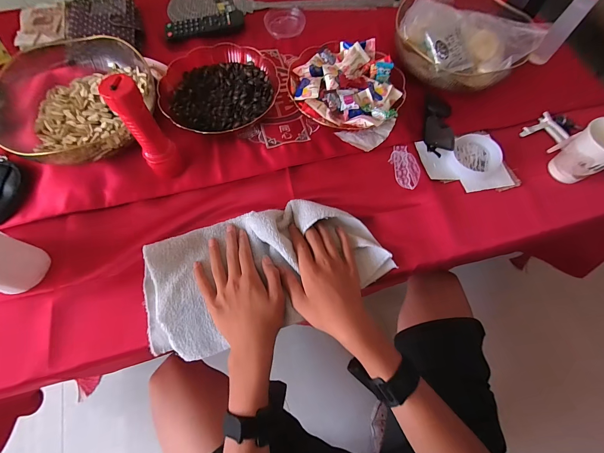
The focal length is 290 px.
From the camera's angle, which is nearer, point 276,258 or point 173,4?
point 276,258

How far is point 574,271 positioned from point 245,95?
2.690 ft

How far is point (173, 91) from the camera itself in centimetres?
48.3

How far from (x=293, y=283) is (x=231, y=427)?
17.1cm

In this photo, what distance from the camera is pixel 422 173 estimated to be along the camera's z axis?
0.46 metres

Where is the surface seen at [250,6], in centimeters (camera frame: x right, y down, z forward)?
(-11.1, -47.1, 61.0)

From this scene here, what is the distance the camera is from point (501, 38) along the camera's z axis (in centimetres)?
50.5

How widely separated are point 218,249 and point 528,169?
1.694 ft

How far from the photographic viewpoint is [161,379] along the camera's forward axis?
496mm

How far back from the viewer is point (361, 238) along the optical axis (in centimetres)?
41.6

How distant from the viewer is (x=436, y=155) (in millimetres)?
473

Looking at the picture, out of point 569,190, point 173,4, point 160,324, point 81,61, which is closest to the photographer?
point 160,324

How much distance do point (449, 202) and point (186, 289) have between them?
416mm

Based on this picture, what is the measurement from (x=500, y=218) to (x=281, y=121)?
392mm

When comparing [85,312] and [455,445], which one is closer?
[455,445]

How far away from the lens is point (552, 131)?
0.49 m

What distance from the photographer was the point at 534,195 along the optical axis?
452 millimetres

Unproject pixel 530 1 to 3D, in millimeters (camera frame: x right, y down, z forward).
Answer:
(433, -425, 540)

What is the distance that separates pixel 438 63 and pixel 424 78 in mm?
29

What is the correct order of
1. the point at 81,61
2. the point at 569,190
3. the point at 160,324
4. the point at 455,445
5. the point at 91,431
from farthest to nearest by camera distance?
the point at 91,431 > the point at 81,61 > the point at 569,190 > the point at 160,324 > the point at 455,445

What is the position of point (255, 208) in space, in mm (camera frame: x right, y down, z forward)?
(-73, -28, 443)

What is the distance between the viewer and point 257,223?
0.40m

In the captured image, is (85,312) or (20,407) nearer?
(85,312)
